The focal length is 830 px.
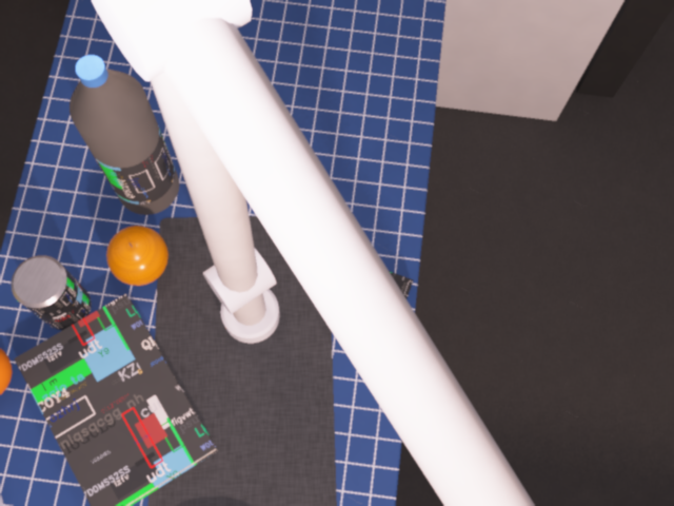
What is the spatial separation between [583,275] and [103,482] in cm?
141.1

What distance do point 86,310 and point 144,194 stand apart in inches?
6.70

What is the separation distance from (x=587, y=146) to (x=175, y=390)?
4.933ft

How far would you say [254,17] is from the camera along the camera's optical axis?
4.131ft

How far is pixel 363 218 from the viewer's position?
115.6 cm

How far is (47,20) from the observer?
2.282 metres

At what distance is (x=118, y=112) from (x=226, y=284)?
22.7 centimetres

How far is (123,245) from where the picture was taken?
1060 millimetres

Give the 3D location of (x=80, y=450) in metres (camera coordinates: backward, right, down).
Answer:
(-1.021, -0.317, 0.244)

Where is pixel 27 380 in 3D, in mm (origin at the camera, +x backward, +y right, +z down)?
(-1048, -392, 161)

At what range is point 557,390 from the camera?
6.484 feet

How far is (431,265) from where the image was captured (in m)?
2.073

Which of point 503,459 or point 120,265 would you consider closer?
point 503,459

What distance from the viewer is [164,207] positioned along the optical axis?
114.9 centimetres

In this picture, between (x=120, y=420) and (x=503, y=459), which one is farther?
(x=120, y=420)

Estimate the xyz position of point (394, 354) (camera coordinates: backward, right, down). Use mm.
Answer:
(-434, 30, 53)

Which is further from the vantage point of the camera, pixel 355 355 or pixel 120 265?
pixel 120 265

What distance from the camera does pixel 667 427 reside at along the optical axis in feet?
6.406

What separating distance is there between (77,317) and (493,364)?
1181 millimetres

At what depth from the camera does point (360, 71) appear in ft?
4.043

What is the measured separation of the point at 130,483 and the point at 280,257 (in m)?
0.349
